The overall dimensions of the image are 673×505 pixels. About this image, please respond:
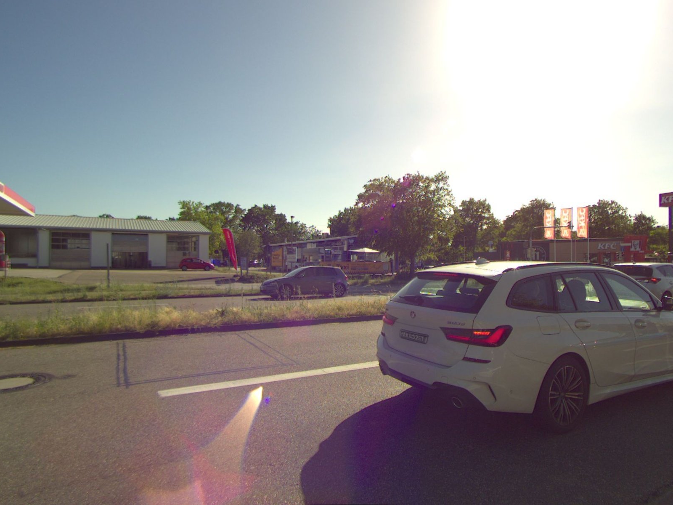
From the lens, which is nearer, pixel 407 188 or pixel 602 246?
pixel 407 188

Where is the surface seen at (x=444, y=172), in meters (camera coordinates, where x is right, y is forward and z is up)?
(8.69, 32.76, 6.11)

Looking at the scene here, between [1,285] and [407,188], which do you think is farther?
[407,188]

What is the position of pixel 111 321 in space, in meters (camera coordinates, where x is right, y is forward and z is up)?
(-4.13, 7.83, -1.22)

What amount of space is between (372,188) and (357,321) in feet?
75.0

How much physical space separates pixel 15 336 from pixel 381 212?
25.6 metres

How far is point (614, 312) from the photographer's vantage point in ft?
13.2

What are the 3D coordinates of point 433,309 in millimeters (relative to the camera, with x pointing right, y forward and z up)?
(837, 3541, -475)

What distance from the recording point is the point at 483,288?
3.44 metres

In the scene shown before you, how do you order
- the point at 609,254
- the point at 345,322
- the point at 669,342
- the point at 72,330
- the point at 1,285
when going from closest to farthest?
the point at 669,342
the point at 72,330
the point at 345,322
the point at 1,285
the point at 609,254

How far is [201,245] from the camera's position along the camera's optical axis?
55.7 metres

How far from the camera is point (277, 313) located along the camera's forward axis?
923 cm

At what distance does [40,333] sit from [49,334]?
0.14m

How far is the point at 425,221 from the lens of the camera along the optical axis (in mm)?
34890

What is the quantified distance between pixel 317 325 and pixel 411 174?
1003 inches

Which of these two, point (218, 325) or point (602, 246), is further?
point (602, 246)

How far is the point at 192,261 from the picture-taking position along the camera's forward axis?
4944 cm

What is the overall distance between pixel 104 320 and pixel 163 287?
1290 cm

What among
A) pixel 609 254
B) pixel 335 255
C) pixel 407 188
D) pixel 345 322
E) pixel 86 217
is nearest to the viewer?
pixel 345 322

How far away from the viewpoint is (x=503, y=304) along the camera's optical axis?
11.3ft

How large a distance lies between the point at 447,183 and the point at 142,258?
140 feet

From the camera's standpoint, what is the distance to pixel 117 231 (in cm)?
5162

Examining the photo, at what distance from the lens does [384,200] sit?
30.6 metres
